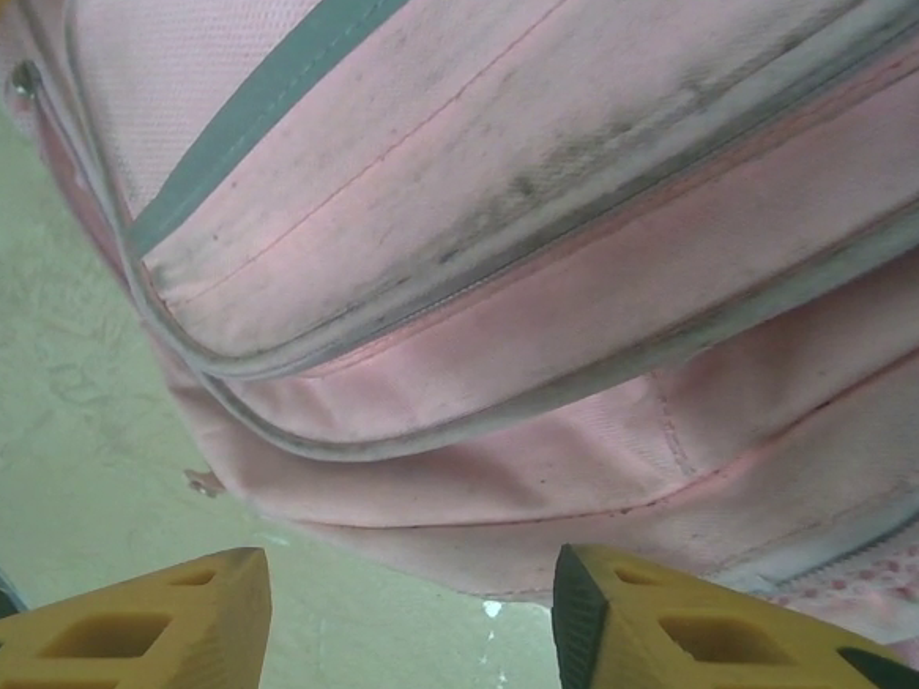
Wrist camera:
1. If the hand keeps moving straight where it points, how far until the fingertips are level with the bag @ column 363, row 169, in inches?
2.4
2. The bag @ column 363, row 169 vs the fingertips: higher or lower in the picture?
higher
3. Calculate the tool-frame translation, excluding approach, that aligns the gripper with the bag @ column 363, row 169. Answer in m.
left: 0.011 / up: 0.048
